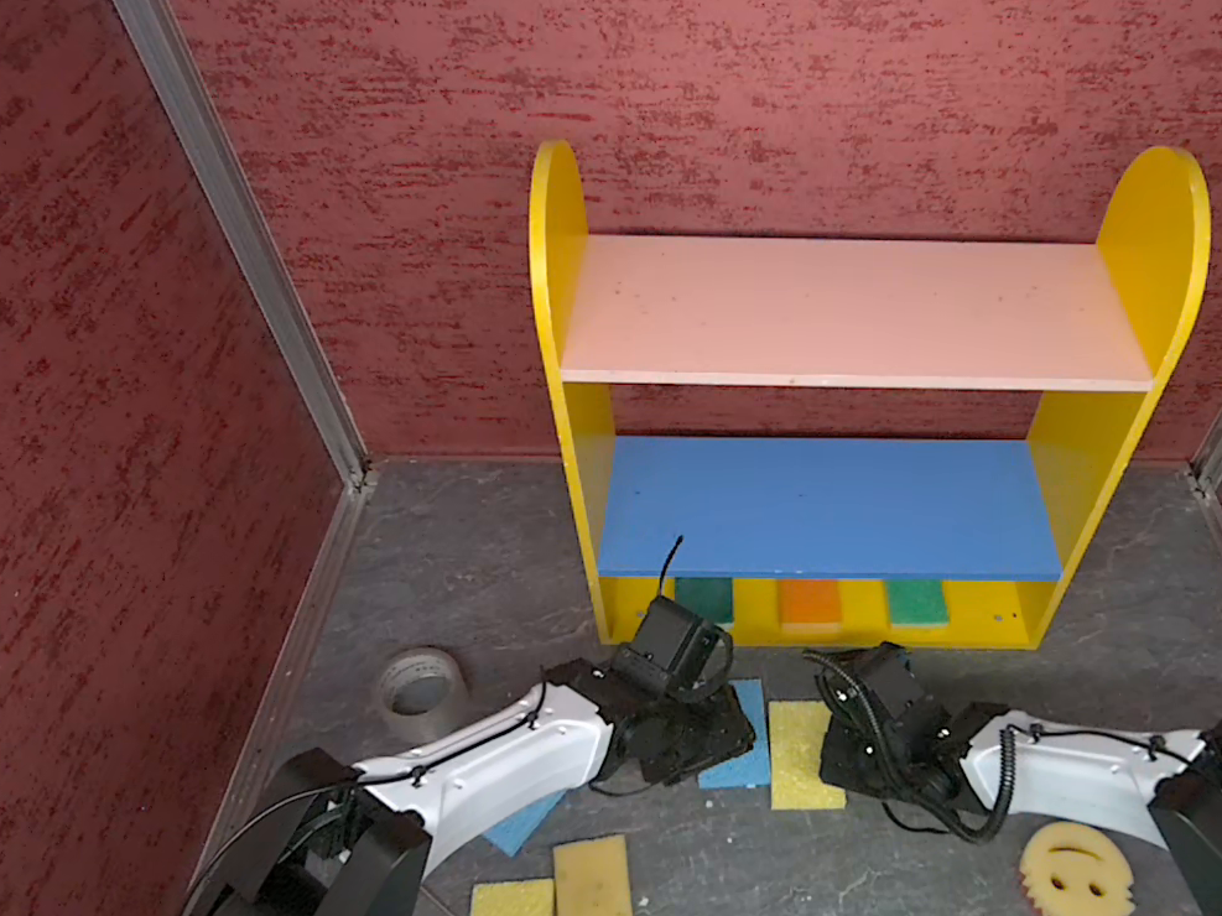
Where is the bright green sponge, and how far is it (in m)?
(915, 603), 1.056 m
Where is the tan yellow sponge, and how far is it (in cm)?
(593, 889), 84.9 cm
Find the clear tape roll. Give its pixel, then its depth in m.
(415, 682), 1.008 m
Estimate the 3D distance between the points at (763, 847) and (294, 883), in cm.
51.1
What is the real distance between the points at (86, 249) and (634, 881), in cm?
74.5
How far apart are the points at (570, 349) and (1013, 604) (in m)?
0.62
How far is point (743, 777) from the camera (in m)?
0.93
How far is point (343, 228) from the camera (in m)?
1.00
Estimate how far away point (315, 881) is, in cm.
48.5
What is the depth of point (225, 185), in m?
0.94
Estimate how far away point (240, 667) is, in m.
1.00
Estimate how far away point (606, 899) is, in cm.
84.8
